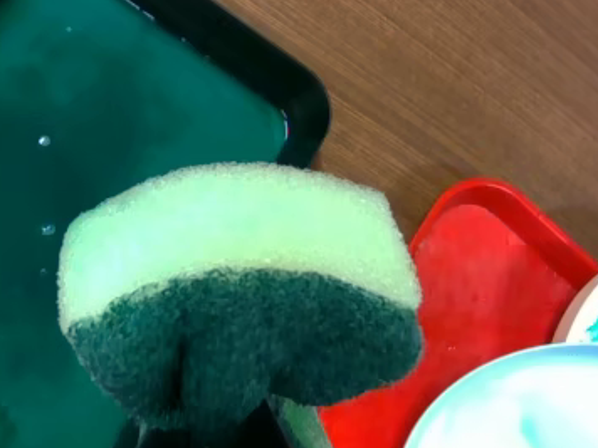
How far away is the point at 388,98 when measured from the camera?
1.160 feet

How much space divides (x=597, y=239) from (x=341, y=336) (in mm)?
382

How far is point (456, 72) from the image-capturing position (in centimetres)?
37.8

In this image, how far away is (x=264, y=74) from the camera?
0.30 meters

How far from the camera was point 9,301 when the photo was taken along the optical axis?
245 millimetres

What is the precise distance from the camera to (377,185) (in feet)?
1.12

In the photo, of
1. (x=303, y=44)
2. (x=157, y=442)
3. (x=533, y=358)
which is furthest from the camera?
(x=303, y=44)

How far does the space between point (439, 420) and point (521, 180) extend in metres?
0.18

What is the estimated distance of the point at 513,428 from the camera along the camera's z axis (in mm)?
303

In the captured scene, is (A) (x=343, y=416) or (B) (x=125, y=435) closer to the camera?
(B) (x=125, y=435)

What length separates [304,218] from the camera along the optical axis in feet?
0.27

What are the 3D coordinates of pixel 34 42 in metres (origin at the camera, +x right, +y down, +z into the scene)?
(-0.136, -0.094, 0.264)

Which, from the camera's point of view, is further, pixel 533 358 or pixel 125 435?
pixel 533 358

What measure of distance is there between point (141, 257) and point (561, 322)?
0.36m

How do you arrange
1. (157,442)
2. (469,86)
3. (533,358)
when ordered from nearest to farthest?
(157,442), (533,358), (469,86)

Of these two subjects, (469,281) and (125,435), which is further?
(469,281)

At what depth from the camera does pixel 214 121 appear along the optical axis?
29.9 cm

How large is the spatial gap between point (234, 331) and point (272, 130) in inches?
9.64

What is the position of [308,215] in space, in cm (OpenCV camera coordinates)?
(0.1, -0.1, 8.2)

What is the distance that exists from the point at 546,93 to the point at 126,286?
40.2 cm

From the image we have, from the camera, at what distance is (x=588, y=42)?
432 millimetres

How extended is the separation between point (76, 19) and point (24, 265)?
0.13 m

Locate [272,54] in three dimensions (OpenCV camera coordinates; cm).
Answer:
(-1.4, -8.6, 27.9)
